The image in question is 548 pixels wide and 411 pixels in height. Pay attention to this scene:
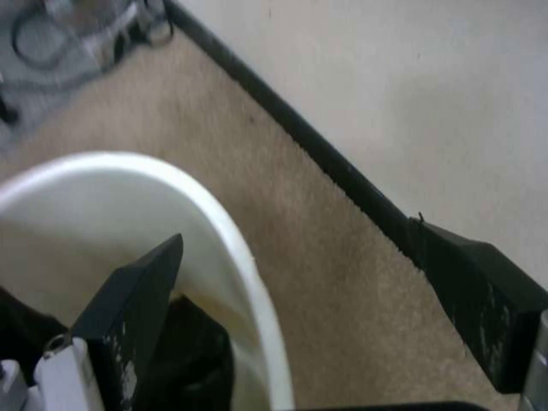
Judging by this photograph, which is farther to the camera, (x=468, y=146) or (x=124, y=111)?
(x=124, y=111)

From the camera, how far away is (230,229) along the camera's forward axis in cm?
17.5

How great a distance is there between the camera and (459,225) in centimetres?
36.5

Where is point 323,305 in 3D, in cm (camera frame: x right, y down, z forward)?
(7.4, 11.5, 43.0)

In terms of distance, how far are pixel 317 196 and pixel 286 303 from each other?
5.85 inches

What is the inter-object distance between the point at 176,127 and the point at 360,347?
452 mm

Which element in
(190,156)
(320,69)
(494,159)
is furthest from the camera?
(190,156)

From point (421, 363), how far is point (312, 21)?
1.238 feet

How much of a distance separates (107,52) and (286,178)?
0.489 metres

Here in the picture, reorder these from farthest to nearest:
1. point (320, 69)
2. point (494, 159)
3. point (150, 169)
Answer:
point (320, 69)
point (494, 159)
point (150, 169)

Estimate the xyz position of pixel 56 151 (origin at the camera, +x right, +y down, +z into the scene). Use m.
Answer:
(-0.453, -0.085, 0.566)

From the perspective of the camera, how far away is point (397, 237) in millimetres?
445

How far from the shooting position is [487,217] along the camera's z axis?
12.98 inches

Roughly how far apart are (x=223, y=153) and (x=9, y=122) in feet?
1.664

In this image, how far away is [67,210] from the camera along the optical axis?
23.0cm

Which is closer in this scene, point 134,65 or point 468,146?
point 468,146

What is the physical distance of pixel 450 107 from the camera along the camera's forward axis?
28.6 cm

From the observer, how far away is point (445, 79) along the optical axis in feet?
0.896

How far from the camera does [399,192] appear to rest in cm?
41.8

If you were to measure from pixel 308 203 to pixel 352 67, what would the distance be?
0.626ft

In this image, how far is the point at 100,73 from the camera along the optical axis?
626 millimetres

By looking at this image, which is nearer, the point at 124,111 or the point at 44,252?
the point at 44,252

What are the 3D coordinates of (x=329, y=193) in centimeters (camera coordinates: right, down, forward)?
(9.3, -1.8, 48.7)
